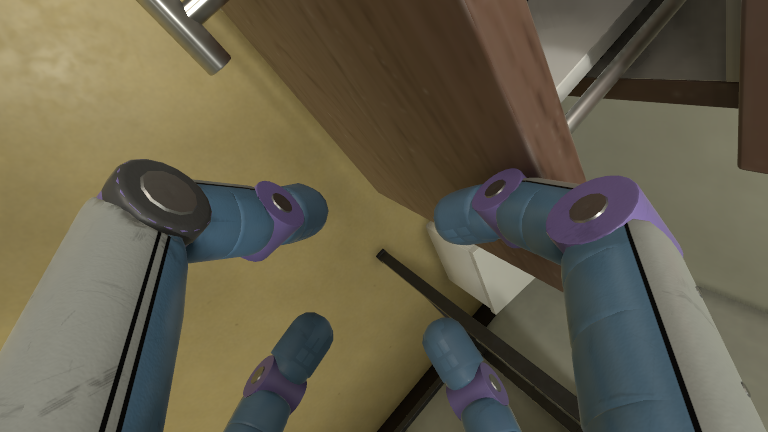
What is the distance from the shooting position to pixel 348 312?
1.141 m

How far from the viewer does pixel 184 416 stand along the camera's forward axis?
0.969m

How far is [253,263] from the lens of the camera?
0.931 meters

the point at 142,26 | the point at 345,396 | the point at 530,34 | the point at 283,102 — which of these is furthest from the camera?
the point at 345,396

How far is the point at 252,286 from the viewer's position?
950 millimetres

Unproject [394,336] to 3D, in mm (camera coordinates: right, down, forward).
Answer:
(36, 409, 1280)

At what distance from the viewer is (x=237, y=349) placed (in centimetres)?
98.6

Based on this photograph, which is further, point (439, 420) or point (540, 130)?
point (439, 420)

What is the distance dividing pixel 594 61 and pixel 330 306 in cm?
97.4

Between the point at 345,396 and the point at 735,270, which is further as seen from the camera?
the point at 345,396

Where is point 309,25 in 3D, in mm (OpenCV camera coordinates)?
(-32, -81, 160)

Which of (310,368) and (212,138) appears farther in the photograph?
(212,138)

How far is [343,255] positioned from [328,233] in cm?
8.8

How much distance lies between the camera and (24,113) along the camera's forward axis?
2.077 feet

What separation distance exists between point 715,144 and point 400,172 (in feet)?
2.654

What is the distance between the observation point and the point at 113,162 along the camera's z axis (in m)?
0.718

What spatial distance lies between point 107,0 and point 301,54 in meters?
0.678

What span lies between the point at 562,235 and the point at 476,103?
0.050 meters

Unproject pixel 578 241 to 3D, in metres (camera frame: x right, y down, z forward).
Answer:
(0.042, 0.006, 0.082)

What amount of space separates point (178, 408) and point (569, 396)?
90.8 cm

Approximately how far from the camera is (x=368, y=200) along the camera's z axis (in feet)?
3.437

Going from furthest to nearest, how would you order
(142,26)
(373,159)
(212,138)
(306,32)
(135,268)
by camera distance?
1. (212,138)
2. (142,26)
3. (373,159)
4. (306,32)
5. (135,268)

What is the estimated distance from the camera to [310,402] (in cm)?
117.9
